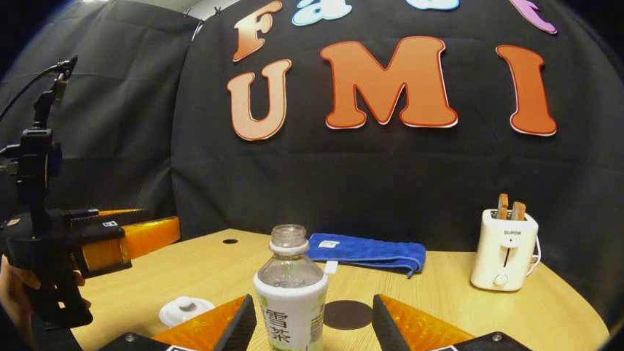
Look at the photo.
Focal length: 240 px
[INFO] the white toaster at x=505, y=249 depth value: 27 cm
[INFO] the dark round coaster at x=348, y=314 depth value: 30 cm
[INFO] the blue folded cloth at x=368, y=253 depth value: 49 cm
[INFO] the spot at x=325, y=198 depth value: 63 cm
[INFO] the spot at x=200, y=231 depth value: 85 cm
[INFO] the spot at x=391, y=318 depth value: 10 cm
